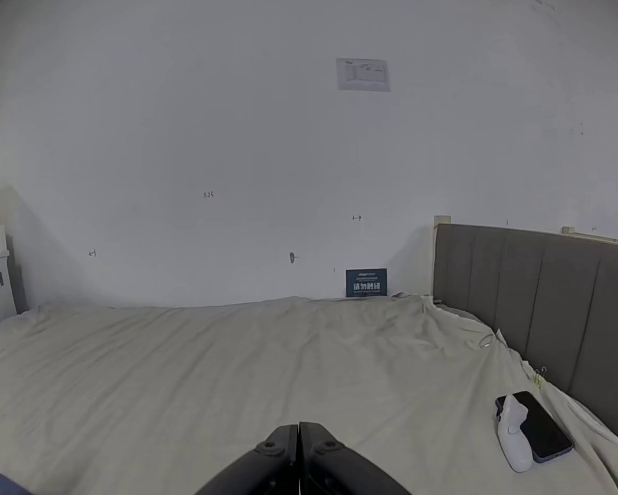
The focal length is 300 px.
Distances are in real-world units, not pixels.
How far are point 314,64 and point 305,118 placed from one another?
260 mm

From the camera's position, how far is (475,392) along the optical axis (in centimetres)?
45.2

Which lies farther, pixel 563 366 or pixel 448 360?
pixel 448 360

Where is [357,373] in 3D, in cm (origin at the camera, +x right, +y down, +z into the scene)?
(10.2, 25.8, 57.7)

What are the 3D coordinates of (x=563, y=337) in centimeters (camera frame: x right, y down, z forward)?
(47.9, 14.5, 41.0)

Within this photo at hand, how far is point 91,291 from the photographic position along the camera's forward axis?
1235 millimetres

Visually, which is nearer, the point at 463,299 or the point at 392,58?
the point at 463,299

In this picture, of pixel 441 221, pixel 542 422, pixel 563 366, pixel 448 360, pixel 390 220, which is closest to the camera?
pixel 542 422

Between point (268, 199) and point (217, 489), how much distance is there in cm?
119.4

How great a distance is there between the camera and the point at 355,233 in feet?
4.03

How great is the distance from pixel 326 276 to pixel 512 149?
1.09 meters

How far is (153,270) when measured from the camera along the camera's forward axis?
1.23 metres

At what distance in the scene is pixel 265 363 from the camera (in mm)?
645

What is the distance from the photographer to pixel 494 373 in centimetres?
49.8

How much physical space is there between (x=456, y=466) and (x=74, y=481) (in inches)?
21.93

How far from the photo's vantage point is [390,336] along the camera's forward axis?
747 mm

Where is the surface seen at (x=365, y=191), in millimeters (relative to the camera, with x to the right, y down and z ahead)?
(232, -233, 1214)

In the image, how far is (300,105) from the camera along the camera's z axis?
1178mm

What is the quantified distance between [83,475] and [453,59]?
1.81 m

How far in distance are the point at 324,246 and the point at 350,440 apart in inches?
35.35

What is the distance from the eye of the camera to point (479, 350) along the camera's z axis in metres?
0.60

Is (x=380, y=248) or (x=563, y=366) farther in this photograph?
(x=380, y=248)

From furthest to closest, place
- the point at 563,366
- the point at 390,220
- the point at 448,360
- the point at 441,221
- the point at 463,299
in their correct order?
the point at 390,220
the point at 441,221
the point at 463,299
the point at 448,360
the point at 563,366
